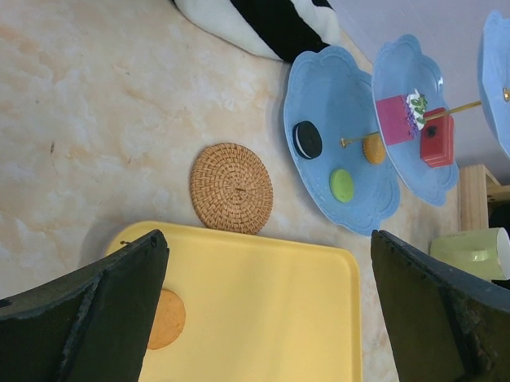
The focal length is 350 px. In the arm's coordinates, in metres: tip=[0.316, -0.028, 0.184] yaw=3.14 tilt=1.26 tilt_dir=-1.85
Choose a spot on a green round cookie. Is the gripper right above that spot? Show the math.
Green round cookie: at (340, 178)
Spot straight below the gripper: (126, 264)
Offset right in the picture ≈ 0.260 m
Offset up in the picture ≈ 0.125 m
Picture right, in the arm's axes = (cos(yaw), sin(yaw)) = (cos(3.14), sin(3.14)) = (-1.000, 0.002)
Picture up, in the arm's axes = (-sin(yaw), cos(yaw)) = (-0.002, -1.000)
Move = offset right · picture right + offset up · picture up = 0.260 · (-1.000, 0.002) + 0.125 · (-0.002, -1.000) = (-0.260, -0.124) m
New position = tip + move = (0.316, -0.028) + (-0.260, -0.124) = (0.056, -0.152) m
Length of the move = √((-0.260)² + (-0.124)²) = 0.288 m
Lined up (within 0.02 m)? 0.288 ≥ 0.02, so no
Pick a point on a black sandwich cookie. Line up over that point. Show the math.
Black sandwich cookie: at (306, 135)
Spot straight below the gripper: (126, 264)
Offset right in the picture ≈ 0.191 m
Offset up in the picture ≈ 0.162 m
Picture right, in the arm's axes = (cos(yaw), sin(yaw)) = (cos(3.14), sin(3.14)) = (-1.000, 0.002)
Picture up, in the arm's axes = (-sin(yaw), cos(yaw)) = (-0.002, -1.000)
Move = offset right · picture right + offset up · picture up = 0.191 · (-1.000, 0.002) + 0.162 · (-0.002, -1.000) = (-0.191, -0.162) m
New position = tip + move = (0.316, -0.028) + (-0.191, -0.162) = (0.125, -0.190) m
Length of the move = √((-0.191)² + (-0.162)²) = 0.250 m
Lined up to begin with (within 0.02 m)? 0.250 ≥ 0.02, so no
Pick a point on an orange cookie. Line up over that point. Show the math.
Orange cookie: at (169, 317)
Spot straight below the gripper: (126, 264)
Offset right in the picture ≈ 0.033 m
Offset up in the picture ≈ -0.039 m
Picture right, in the arm's axes = (cos(yaw), sin(yaw)) = (cos(3.14), sin(3.14)) = (-1.000, 0.002)
Picture up, in the arm's axes = (-sin(yaw), cos(yaw)) = (-0.002, -1.000)
Move = offset right · picture right + offset up · picture up = 0.033 · (-1.000, 0.002) + (-0.039) · (-0.002, -1.000) = (-0.033, 0.039) m
New position = tip + move = (0.316, -0.028) + (-0.033, 0.039) = (0.283, 0.011) m
Length of the move = √((-0.033)² + 0.039²) = 0.051 m
Lined up to begin with (within 0.02 m)? 0.051 ≥ 0.02, so no
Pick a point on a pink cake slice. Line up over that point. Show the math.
Pink cake slice: at (393, 107)
Spot straight below the gripper: (126, 264)
Offset right in the picture ≈ 0.193 m
Offset up in the picture ≈ 0.152 m
Picture right, in the arm's axes = (cos(yaw), sin(yaw)) = (cos(3.14), sin(3.14)) = (-1.000, 0.002)
Picture up, in the arm's axes = (-sin(yaw), cos(yaw)) = (-0.002, -1.000)
Move = offset right · picture right + offset up · picture up = 0.193 · (-1.000, 0.002) + 0.152 · (-0.002, -1.000) = (-0.193, -0.152) m
New position = tip + move = (0.316, -0.028) + (-0.193, -0.152) = (0.123, -0.180) m
Length of the move = √((-0.193)² + (-0.152)²) = 0.246 m
Lined up to begin with (within 0.02 m)? 0.246 ≥ 0.02, so no
